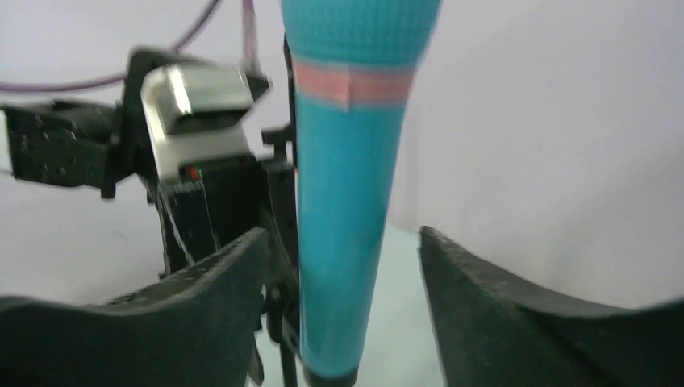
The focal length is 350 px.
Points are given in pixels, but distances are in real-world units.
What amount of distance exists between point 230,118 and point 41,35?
59.8 centimetres

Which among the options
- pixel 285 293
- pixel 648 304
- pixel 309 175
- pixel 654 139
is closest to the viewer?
pixel 309 175

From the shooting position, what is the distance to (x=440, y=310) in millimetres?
117

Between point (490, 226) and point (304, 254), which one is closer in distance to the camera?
point (304, 254)

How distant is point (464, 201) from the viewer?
752 millimetres

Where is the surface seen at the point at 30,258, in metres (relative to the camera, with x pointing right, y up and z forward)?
(-0.572, -0.115, 0.625)

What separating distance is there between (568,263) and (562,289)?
0.177ft

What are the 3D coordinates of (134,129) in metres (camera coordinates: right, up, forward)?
(-0.159, 0.050, 0.260)

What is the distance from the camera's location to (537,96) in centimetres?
57.8

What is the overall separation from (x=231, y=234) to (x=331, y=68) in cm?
14.6

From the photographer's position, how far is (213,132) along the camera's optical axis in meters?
0.21

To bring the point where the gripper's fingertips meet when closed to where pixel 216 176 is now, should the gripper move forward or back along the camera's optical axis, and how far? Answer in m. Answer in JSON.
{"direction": "forward", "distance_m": 0.051}

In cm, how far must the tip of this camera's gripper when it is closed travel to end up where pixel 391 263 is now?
63.8

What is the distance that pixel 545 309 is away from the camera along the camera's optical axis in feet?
0.21

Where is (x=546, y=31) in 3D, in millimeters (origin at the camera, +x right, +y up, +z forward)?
(320, 259, 544)

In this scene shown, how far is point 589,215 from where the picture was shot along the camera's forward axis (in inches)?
21.93

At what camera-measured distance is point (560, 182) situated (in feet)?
1.90

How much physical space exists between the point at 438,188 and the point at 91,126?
683mm

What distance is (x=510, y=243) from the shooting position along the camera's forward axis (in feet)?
2.24

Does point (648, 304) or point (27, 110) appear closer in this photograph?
point (27, 110)

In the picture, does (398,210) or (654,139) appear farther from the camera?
(398,210)

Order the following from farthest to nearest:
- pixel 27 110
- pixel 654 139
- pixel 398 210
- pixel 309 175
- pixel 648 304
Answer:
pixel 398 210, pixel 648 304, pixel 654 139, pixel 27 110, pixel 309 175

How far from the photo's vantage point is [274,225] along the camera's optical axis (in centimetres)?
21.5

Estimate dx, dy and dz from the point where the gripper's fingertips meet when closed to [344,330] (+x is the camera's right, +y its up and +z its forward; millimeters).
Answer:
(1, -39, -7)

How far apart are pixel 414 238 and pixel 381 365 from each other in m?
0.41

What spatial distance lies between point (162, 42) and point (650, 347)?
0.79 meters

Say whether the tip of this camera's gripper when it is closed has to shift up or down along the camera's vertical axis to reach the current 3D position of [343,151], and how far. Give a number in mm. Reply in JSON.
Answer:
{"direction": "up", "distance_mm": 30}
